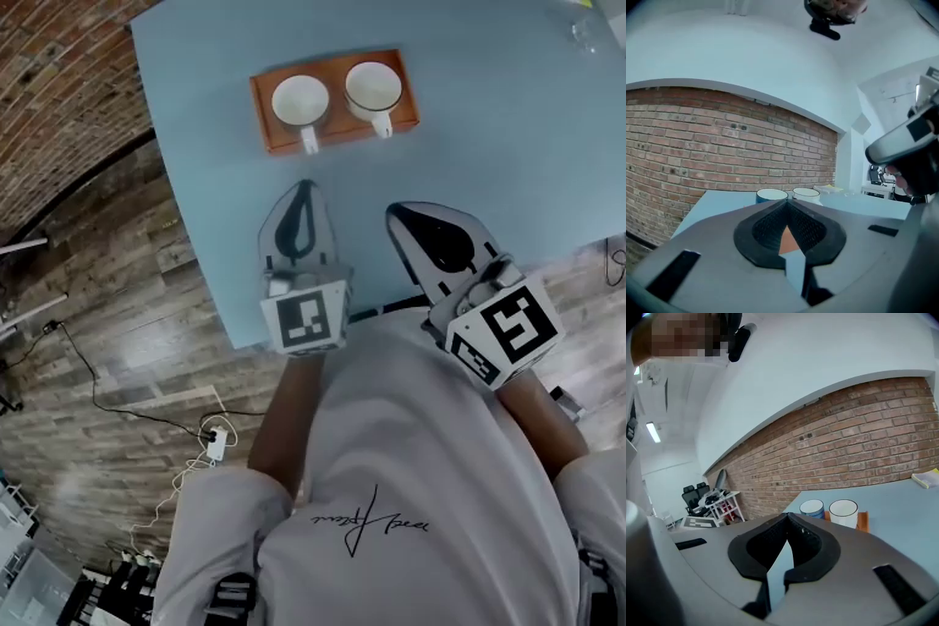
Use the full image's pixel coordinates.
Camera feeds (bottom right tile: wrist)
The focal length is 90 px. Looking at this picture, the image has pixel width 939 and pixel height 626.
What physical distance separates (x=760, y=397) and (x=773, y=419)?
0.232m

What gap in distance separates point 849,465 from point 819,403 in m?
0.474

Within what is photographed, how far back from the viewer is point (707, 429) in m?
1.603

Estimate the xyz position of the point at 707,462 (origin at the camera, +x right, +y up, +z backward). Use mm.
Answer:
(-1880, 176, -2001)

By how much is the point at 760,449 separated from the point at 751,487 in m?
0.589

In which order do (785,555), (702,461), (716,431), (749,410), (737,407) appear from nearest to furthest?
(785,555), (749,410), (737,407), (716,431), (702,461)

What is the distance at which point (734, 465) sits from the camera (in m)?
1.403

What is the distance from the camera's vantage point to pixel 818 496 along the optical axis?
0.617 metres

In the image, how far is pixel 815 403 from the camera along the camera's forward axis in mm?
553

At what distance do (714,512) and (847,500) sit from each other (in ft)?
7.885

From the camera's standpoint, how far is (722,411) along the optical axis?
42.33 inches

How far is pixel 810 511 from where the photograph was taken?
25.2 cm

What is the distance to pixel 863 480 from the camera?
0.499 meters

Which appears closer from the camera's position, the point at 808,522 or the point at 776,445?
the point at 808,522

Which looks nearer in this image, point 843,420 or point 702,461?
point 843,420

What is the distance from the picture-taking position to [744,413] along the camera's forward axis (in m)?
0.806

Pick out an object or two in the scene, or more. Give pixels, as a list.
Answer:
- yellow book (931, 478)

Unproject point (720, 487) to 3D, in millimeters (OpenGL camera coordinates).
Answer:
(-1141, -319, -1519)
